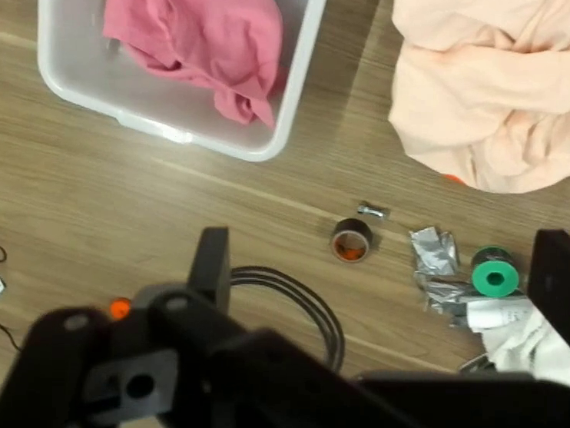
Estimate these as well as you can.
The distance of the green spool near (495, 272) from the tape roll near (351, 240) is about 16.6 centimetres.
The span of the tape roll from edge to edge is 5.3 centimetres.
